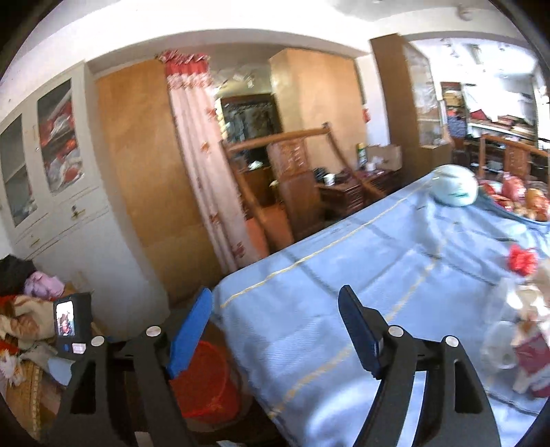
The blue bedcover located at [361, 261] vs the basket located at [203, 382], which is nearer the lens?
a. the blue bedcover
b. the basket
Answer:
a. the blue bedcover
